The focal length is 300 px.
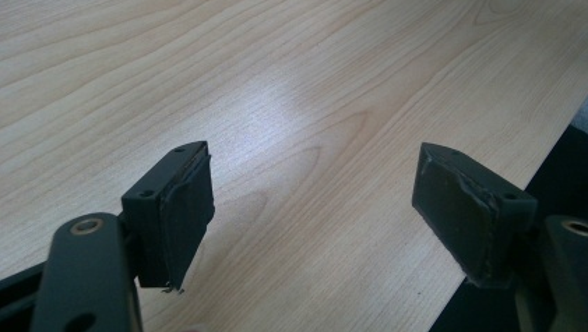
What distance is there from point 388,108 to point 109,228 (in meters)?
0.164

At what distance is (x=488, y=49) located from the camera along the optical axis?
230 millimetres

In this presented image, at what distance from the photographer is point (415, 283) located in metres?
0.150

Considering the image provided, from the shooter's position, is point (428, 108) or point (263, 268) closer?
point (263, 268)

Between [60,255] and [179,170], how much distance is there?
0.032 m

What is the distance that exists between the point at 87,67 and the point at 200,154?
107 mm

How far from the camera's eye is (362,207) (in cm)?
15.9

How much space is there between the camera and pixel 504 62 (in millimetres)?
229

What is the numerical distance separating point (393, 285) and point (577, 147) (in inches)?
7.03

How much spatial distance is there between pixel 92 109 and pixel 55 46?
0.043 metres

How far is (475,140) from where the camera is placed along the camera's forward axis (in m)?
0.193

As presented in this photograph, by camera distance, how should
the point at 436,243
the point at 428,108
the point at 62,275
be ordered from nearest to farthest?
the point at 62,275
the point at 436,243
the point at 428,108

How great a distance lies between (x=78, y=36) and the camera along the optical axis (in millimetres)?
160

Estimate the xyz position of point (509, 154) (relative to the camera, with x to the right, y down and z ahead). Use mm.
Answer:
(140, -8, 195)

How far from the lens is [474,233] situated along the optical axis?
0.258 ft

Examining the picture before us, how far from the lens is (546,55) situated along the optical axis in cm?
24.3

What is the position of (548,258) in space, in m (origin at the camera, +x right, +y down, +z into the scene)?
(0.052, 0.019, 0.061)

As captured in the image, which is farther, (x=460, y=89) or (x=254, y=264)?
(x=460, y=89)

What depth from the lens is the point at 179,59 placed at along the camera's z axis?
16.8 centimetres

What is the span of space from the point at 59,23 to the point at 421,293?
235 millimetres

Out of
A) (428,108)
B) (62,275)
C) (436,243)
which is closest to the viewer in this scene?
(62,275)

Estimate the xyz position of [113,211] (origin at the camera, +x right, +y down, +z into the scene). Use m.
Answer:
(-0.079, 0.020, 0.133)

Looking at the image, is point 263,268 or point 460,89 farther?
point 460,89
